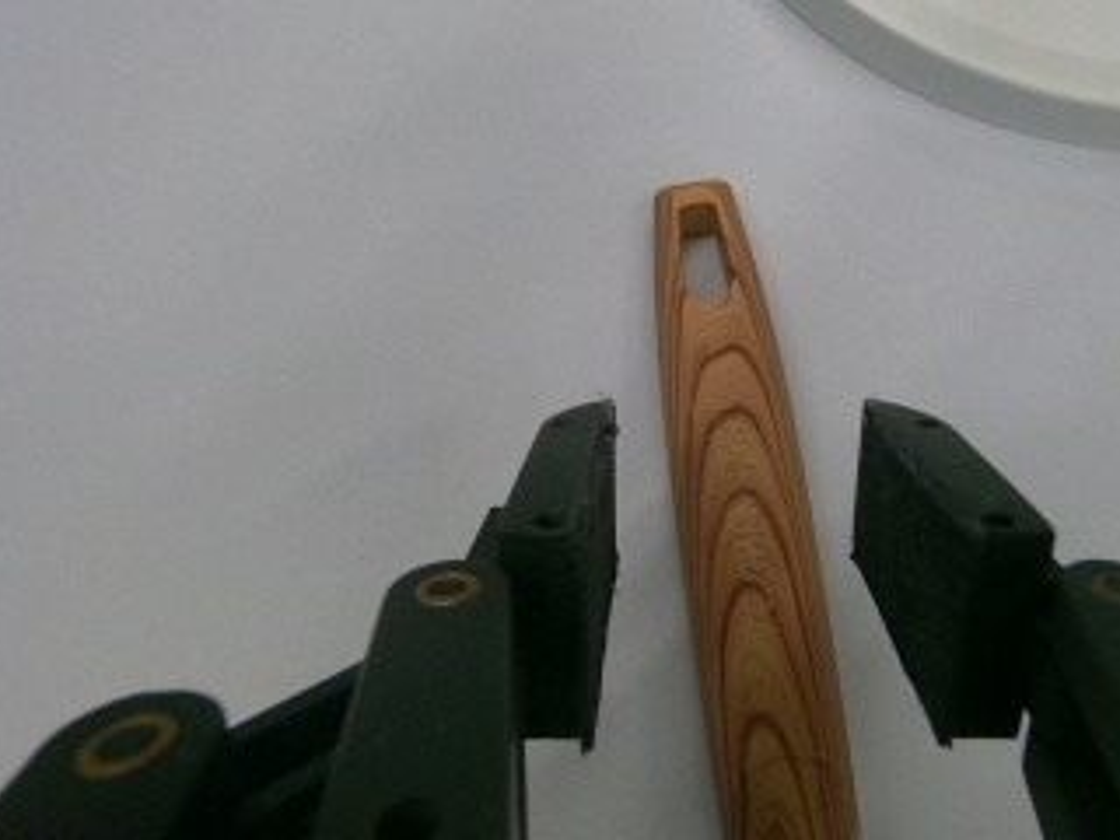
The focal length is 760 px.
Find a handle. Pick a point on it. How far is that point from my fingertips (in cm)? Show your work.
Where the fingertips would meet: at (723, 470), depth ≈ 11.4 cm
Handle: at (747, 526), depth ≈ 12.2 cm
Forward = object depth - fingertip depth = 12.2 - 11.4 = 0.8 cm
Right of the fingertips ≈ 0.5 cm
Down from the fingertips ≈ 1.0 cm
Straight-line distance = √(forward² + right² + down²) = √(0.8² + 0.5² + 1.0²) = 1.4 cm
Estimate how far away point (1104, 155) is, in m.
0.154
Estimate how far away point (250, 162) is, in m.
0.164
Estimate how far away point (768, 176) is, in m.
0.156
